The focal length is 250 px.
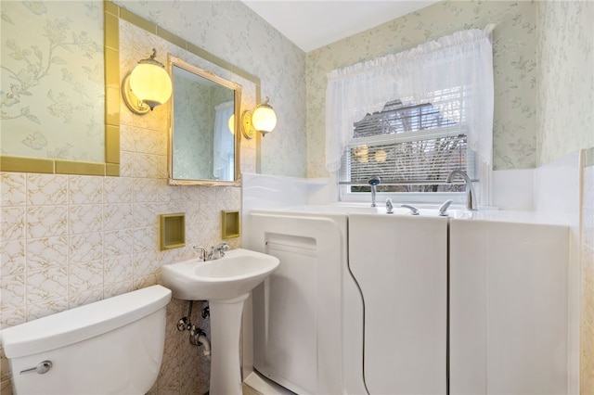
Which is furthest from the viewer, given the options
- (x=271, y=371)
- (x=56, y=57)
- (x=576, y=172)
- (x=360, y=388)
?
(x=271, y=371)

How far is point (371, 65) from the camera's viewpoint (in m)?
1.98

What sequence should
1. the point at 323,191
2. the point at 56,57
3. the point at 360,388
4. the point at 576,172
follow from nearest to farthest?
the point at 576,172, the point at 56,57, the point at 360,388, the point at 323,191

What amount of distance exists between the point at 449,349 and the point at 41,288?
1.61 meters

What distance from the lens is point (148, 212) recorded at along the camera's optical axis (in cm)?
120

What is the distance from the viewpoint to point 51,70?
922 mm

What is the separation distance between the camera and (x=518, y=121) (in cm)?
156

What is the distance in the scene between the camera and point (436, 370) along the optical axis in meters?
1.10

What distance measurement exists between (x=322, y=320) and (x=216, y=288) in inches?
24.6

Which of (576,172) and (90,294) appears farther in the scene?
(90,294)

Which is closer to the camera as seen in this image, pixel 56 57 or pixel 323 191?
pixel 56 57

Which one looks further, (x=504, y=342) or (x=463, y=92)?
(x=463, y=92)

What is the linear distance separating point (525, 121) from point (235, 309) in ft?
6.65

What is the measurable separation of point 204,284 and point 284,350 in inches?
31.0

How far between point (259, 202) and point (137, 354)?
3.47 ft

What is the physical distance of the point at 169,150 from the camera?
1254 mm

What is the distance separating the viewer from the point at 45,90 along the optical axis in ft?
2.97

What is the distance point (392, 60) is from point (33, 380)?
245cm

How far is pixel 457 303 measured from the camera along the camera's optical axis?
106 centimetres

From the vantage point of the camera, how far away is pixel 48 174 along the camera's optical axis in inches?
36.0

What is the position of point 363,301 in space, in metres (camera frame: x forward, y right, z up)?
(1.27, 0.34, -0.53)

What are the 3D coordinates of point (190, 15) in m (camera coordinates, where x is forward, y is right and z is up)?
(1.40, -0.59, 1.01)

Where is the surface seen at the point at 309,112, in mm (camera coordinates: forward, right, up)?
(2348, 117, 792)
